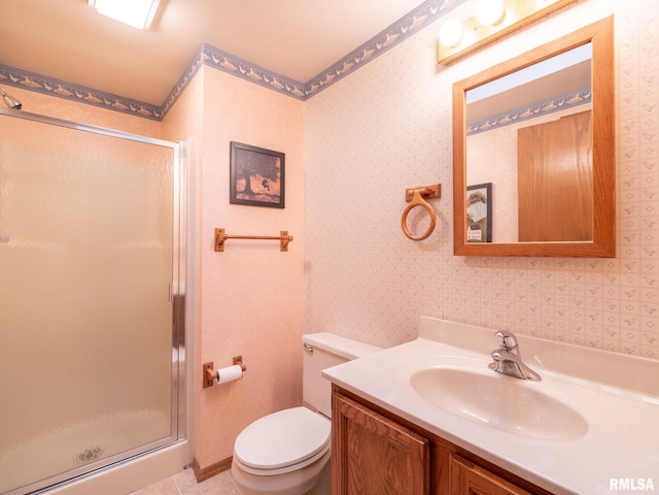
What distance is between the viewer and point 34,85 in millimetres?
1970

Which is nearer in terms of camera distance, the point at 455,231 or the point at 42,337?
the point at 455,231

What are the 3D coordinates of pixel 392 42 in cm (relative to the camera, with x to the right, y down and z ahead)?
(31, -99, 147)

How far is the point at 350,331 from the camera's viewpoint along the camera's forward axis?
166cm

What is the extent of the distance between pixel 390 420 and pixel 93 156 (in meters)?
1.84

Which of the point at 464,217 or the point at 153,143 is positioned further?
the point at 153,143

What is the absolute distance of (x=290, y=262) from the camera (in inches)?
77.3

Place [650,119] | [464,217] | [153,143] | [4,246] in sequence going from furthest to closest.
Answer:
[153,143], [4,246], [464,217], [650,119]

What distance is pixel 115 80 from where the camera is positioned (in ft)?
6.71

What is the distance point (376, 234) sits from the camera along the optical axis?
1.53 metres

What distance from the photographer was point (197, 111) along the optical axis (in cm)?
171

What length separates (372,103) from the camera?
5.13 ft

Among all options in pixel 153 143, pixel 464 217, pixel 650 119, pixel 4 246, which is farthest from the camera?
pixel 153 143

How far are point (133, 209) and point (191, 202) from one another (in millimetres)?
301

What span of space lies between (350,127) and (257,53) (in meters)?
0.67

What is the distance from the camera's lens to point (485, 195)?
1.12 m

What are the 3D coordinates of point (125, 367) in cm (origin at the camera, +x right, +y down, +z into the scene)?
(-113, 66, 168)

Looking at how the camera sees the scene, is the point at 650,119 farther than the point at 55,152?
No

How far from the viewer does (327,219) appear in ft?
5.98

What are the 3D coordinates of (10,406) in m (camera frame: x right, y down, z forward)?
(-1.53, 0.77, 1.46)

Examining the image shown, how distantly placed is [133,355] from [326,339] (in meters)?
1.08

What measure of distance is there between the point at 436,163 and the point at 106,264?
5.70 feet

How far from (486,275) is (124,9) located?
76.9 inches
